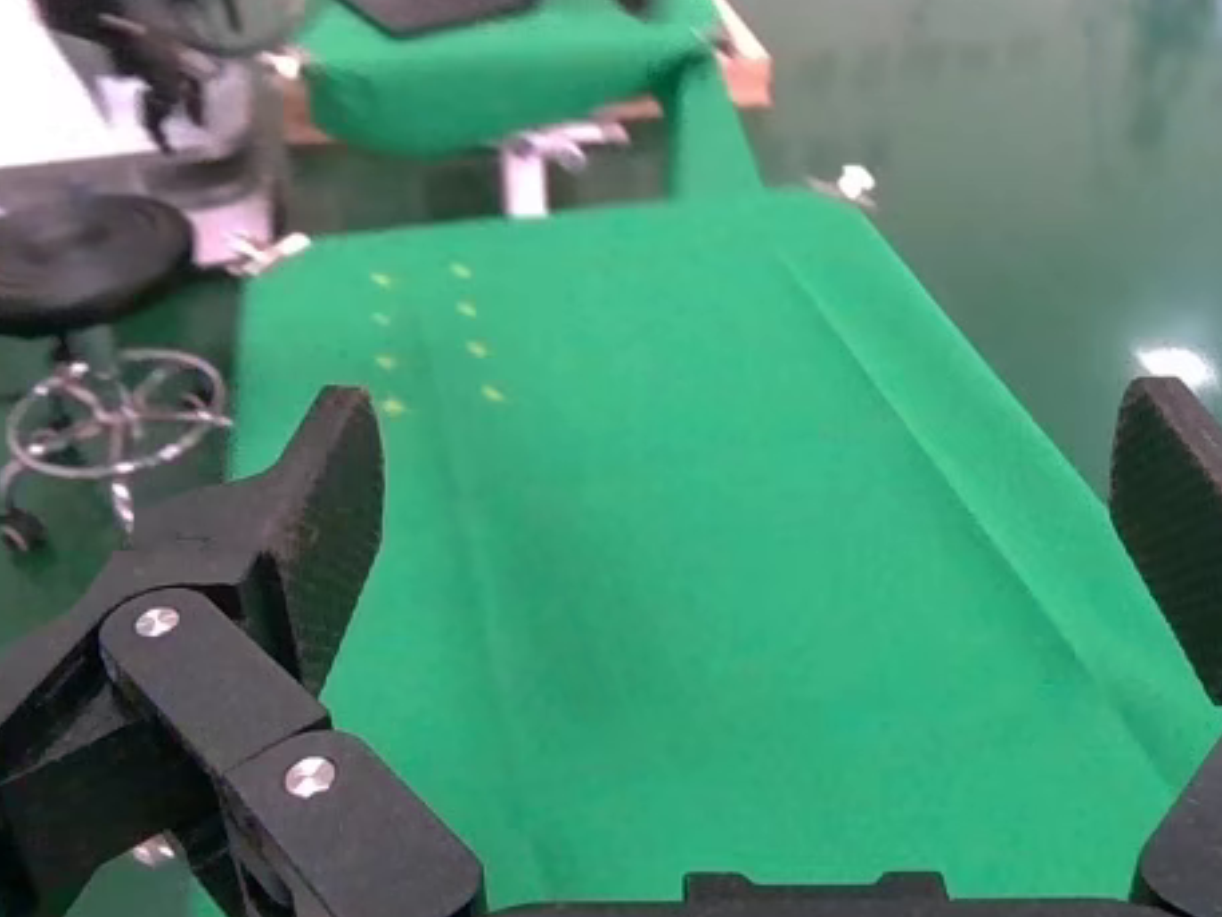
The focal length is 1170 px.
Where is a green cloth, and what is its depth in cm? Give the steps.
Location: (437, 94)
Edges: (308, 85), (711, 3)
Apparent size = sqrt((711 - 308)**2 + (85 - 3)**2) = 411 px
Real size ~ 51.3 cm
Distance from the camera = focal length * real size / apparent size = 1170 * 51.3 / 411 = 146.0 cm
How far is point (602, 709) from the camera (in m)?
0.621
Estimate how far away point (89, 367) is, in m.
1.502
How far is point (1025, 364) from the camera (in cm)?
181.4
